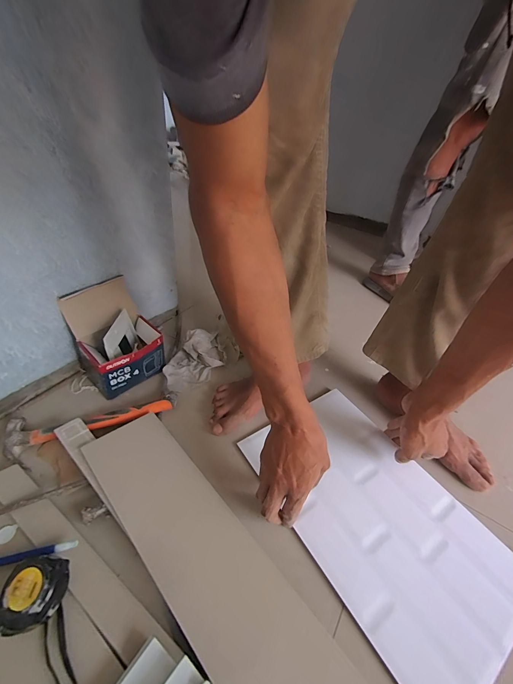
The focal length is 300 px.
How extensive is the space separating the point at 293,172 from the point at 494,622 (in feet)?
2.03

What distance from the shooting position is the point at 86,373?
0.62 m

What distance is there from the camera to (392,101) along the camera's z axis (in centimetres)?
119.5

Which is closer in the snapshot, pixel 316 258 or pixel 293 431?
pixel 293 431

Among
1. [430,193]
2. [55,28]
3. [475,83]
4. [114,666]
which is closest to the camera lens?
[114,666]

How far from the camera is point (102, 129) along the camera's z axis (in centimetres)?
47.2

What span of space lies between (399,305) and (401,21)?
3.839 ft

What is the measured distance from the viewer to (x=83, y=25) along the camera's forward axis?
0.41 m

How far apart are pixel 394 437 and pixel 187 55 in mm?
597

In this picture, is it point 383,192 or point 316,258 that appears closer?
point 316,258

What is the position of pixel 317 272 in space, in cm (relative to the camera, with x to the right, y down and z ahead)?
(9.8, -11.2, 48.5)

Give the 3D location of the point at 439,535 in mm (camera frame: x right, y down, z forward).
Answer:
(272, 289, 450)

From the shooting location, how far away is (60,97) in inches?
16.36

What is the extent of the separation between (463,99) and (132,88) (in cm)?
72.7

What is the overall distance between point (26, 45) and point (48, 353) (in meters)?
0.43

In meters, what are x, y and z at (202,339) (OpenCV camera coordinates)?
(-0.122, -0.006, 0.681)

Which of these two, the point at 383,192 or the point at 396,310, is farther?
the point at 383,192

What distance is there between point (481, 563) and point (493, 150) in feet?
1.84

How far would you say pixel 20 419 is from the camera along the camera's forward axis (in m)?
0.51

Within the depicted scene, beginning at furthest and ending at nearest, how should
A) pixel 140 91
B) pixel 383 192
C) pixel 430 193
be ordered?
1. pixel 383 192
2. pixel 430 193
3. pixel 140 91

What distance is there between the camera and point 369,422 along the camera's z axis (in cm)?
59.2

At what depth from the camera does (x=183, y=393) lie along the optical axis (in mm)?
601

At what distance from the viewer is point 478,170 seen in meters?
0.41
